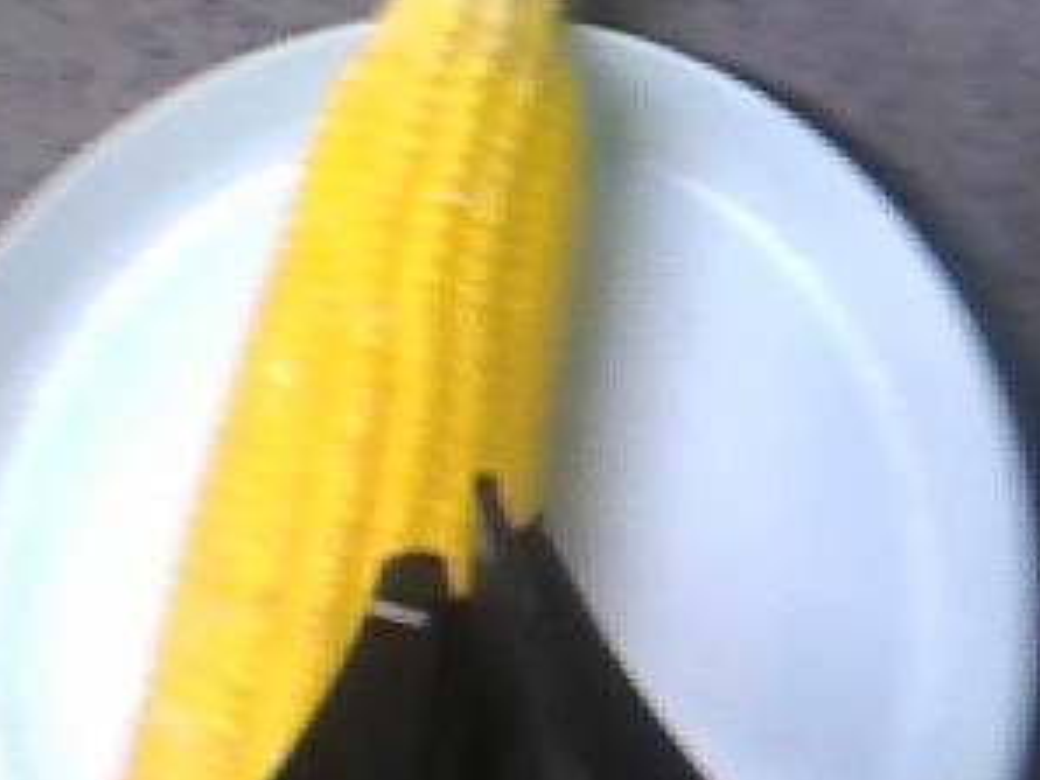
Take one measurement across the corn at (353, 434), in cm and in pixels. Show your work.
Real size ≈ 4.5 cm
Edge pixels: (230, 398), (539, 490)
Size in pixels = sqrt((539 - 230)^2 + (490 - 398)^2) = 322 px
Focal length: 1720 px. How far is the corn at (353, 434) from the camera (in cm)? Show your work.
Depth = focal length * real size / size in pixels = 1720 * 4.5 / 322 = 24.0 cm
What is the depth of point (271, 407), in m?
0.23
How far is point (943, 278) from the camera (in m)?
0.26
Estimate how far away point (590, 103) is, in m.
0.27
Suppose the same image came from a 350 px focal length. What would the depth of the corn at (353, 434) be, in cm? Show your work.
Depth = focal length * real size / size in pixels = 350 * 4.5 / 322 = 4.9 cm
